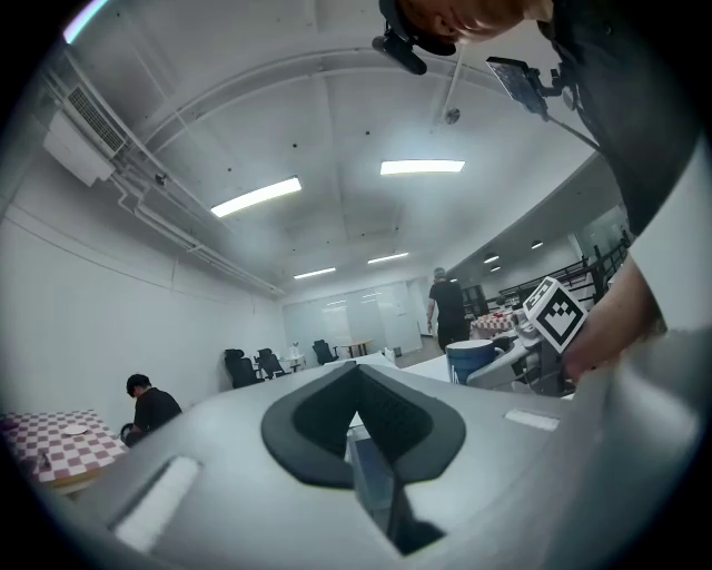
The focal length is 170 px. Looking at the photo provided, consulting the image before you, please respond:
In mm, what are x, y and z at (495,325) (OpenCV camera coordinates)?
(2202, 669, 2168)

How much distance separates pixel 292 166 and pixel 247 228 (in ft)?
6.719

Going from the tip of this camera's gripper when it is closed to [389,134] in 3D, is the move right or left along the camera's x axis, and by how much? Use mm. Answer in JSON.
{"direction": "right", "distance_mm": 533}

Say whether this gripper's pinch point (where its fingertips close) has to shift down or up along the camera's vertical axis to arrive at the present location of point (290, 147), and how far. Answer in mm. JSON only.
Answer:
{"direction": "up", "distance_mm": 2117}

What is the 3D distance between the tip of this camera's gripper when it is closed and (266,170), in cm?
330.2

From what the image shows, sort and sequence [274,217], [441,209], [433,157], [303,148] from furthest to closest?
1. [441,209]
2. [274,217]
3. [433,157]
4. [303,148]

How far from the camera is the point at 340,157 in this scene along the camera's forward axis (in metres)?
2.461

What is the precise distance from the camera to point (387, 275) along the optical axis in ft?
20.039

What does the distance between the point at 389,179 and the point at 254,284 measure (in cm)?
433.5

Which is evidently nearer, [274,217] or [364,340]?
[274,217]

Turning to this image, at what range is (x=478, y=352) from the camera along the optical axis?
182mm

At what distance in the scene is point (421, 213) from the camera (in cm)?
451.4

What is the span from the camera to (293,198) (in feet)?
10.229

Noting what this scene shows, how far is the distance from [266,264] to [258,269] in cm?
38.1

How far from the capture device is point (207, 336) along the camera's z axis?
2536mm

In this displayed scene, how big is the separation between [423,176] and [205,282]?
510.4 cm

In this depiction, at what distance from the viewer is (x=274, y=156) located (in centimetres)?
210.7

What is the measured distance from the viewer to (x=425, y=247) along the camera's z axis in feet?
20.041

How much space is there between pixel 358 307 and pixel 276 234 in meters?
3.509

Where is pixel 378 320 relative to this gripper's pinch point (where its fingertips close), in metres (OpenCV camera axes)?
(0.771, 1.213, 5.563)

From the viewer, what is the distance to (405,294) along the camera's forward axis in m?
5.905

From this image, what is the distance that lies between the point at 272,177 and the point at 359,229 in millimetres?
2858

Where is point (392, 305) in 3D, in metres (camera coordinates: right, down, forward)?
(1.266, 0.785, 5.803)

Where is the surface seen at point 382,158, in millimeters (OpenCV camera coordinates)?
(471, -2264, 2621)

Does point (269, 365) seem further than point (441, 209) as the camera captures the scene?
No

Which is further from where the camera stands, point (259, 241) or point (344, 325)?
point (344, 325)

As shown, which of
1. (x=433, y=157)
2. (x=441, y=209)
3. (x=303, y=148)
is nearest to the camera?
(x=303, y=148)
